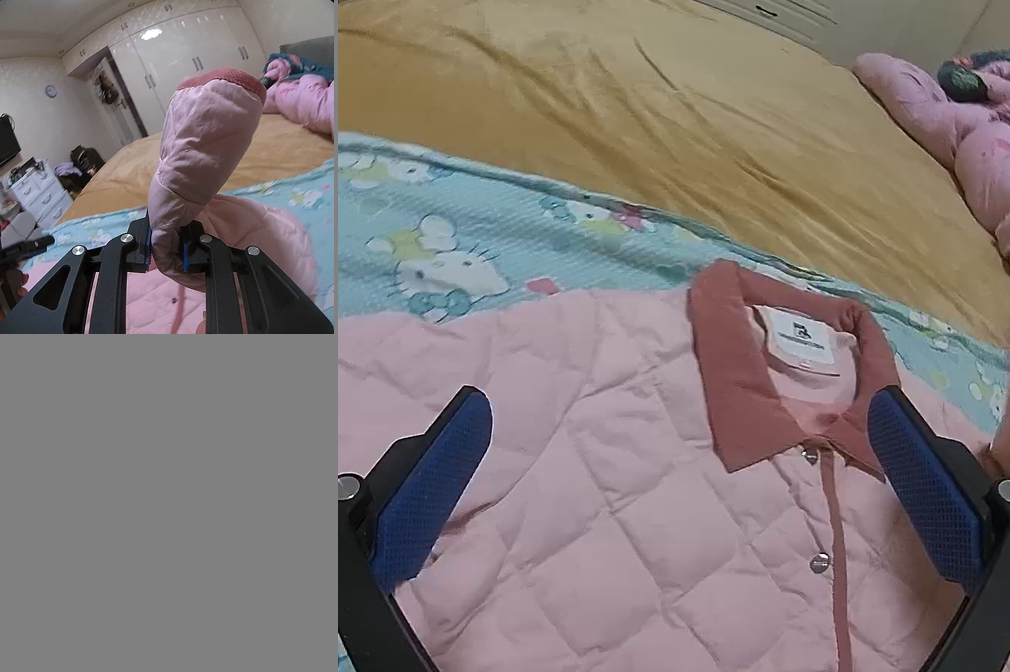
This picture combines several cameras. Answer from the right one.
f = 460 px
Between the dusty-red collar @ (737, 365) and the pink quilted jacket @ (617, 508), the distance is 15 cm.
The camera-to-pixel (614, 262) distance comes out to 42 cm.
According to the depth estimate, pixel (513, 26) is 66 cm from the camera.
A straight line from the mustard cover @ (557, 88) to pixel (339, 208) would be 37 cm long.
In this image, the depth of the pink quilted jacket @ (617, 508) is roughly 28 cm.
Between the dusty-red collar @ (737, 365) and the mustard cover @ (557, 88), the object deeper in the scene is the mustard cover.
